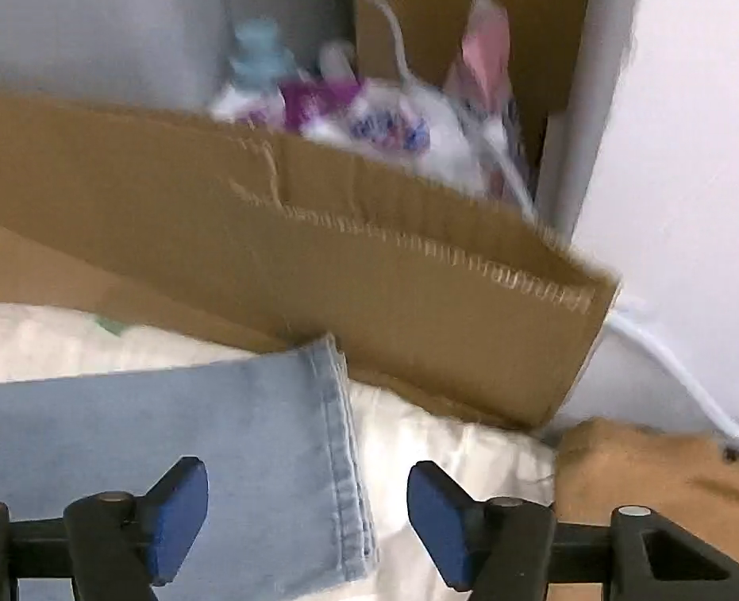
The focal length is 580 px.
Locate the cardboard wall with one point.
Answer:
(245, 239)

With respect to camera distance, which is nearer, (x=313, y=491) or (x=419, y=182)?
(x=419, y=182)

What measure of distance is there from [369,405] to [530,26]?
39.4 centimetres

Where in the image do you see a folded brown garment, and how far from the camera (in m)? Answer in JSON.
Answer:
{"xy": [713, 509], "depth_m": 0.306}

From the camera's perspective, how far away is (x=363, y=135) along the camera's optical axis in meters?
0.39

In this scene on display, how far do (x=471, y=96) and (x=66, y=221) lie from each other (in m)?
0.43

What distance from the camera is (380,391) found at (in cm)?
48.4

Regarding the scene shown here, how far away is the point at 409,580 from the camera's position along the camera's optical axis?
0.39 m

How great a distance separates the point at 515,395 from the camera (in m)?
0.42

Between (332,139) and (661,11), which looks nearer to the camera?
(661,11)

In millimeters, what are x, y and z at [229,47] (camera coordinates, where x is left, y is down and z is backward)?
(113, -214, -451)

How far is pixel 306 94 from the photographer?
399 millimetres

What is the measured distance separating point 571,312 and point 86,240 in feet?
1.61

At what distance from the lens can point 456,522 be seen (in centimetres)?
9.0

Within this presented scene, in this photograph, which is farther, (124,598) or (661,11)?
(661,11)

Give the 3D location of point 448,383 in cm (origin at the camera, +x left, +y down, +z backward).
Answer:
(-6.2, 6.4, -44.9)

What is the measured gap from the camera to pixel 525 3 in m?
0.50

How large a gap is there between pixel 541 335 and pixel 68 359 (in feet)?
1.40

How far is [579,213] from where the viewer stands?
311 mm
